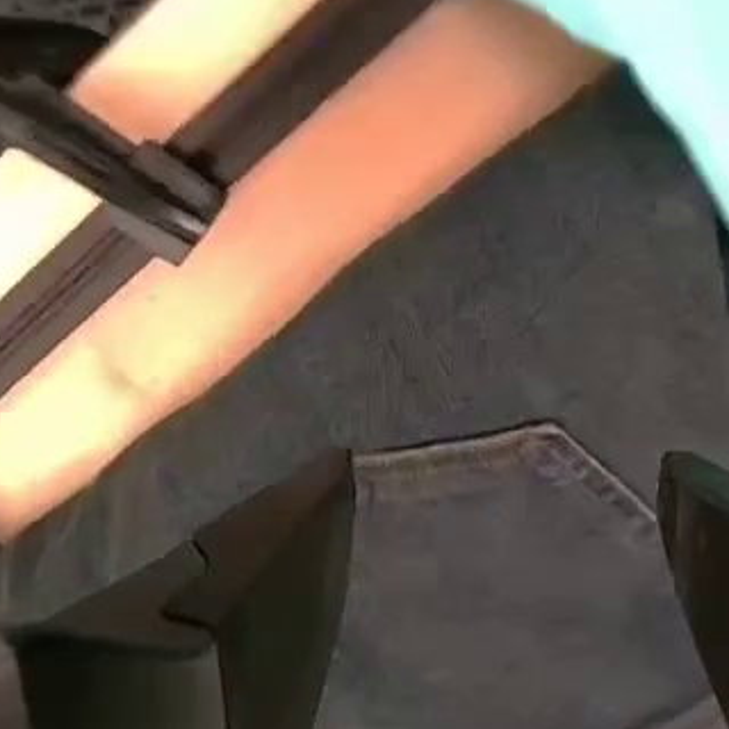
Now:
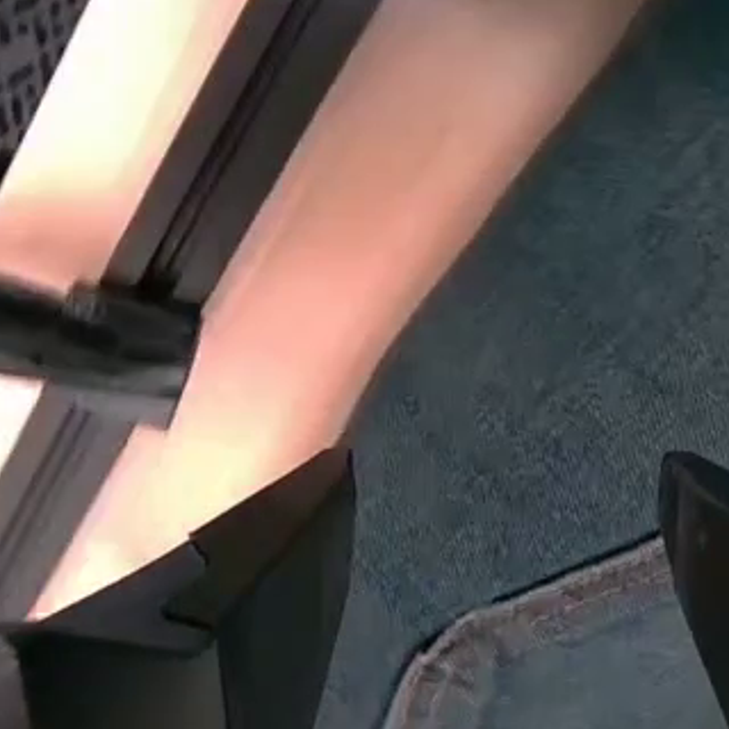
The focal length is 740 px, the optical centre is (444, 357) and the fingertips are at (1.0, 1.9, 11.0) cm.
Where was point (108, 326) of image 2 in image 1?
[160, 178]
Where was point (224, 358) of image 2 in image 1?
[235, 228]
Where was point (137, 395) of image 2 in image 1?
[165, 231]
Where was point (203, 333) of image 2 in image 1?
[226, 205]
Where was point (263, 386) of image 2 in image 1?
[257, 257]
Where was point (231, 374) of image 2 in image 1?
[235, 243]
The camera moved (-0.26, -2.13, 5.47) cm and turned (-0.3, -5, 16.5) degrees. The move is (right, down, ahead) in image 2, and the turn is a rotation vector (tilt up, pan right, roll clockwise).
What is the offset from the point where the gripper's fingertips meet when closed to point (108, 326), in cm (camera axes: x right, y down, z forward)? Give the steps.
Same point in image 1: (160, 178)
Lens distortion: small
Without the rotation = (160, 178) rotated by (0.3, 5, -16.5) degrees = (193, 256)
Parallax in x = 193 − 108 = 85 px
Pixels from centre = 193 − 444 = -251 px
Depth = (focal length × move right − pixels from centre × move ahead) ÷ parallax = (740 × (-0.26) − (-251) × 5.47) ÷ 85 = (-192.4 − (-1372.97)) ÷ 85 = 1180.57 ÷ 85 = 13.9 cm
Right of the camera = (x − centre x) × depth ÷ focal length = (108 − 444) × 13.9 ÷ 740 = -6.3 cm
Down from the camera = (y − centre y) × depth ÷ focal length = (326 − 357) × 13.9 ÷ 740 = -0.6 cm
Offset = (right, down, depth) − fingertips = (-6.3, -0.6, 13.9) − (1.0, 1.9, 11.0) = (-7.3, -2.5, 2.9) cm
Between the fingers? no
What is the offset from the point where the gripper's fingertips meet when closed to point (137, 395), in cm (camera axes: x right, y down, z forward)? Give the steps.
Same point in image 1: (165, 231)
Lens distortion: small
Without the rotation = (165, 231) rotated by (0.3, 5, -16.5) degrees = (212, 304)
Parallax in y = 304 − 395 = -91 px
Pixels from centre = 304 − 357 = -53 px
Depth = (focal length × move down − pixels from centre × move ahead) ÷ parallax = (740 × (-2.13) − (-53) × 5.47) ÷ (-91) = (-1576.2 − (-289.91)) ÷ (-91) = -1286.29 ÷ (-91) = 14.1 cm
Right of the camera = (x − centre x) × depth ÷ focal length = (137 − 444) × 14.1 ÷ 740 = -5.8 cm
Down from the camera = (y − centre y) × depth ÷ focal length = (395 − 357) × 14.1 ÷ 740 = 0.7 cm
Offset = (right, down, depth) − fingertips = (-5.8, 0.7, 14.1) − (1.0, 1.9, 11.0) = (-6.8, -1.2, 3.1) cm
Between the fingers? no
